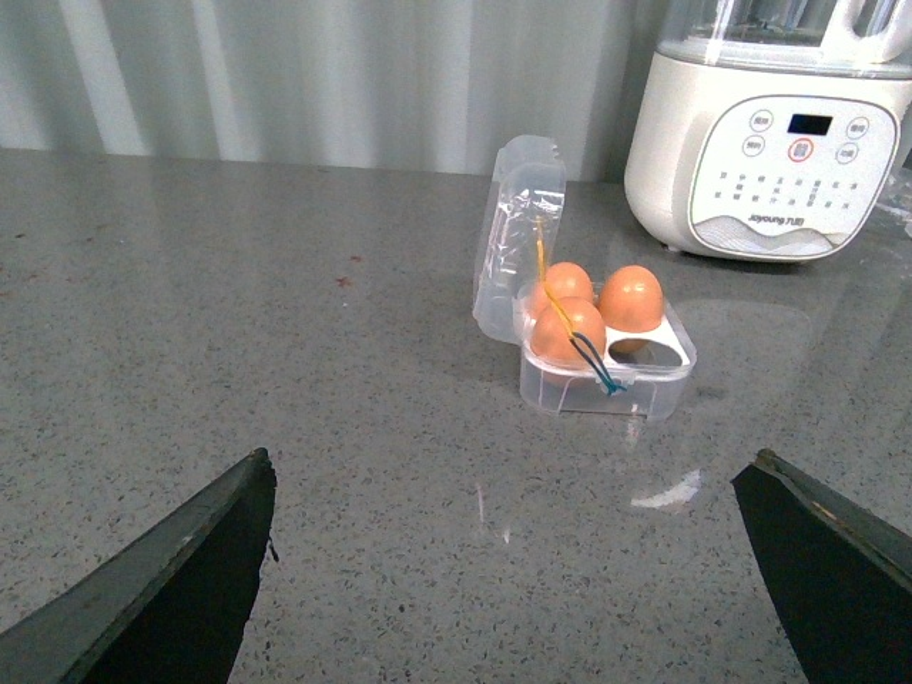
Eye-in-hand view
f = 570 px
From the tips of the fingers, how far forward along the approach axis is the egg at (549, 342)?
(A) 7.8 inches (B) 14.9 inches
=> (A)
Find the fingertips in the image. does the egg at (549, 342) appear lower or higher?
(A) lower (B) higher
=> (B)
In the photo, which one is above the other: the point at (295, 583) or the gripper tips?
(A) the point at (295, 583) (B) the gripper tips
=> (B)
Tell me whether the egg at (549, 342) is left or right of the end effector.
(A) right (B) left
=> (A)
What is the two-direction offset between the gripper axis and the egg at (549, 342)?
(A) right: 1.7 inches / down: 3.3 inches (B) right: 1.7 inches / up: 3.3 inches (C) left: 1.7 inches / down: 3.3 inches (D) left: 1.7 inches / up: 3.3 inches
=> (A)
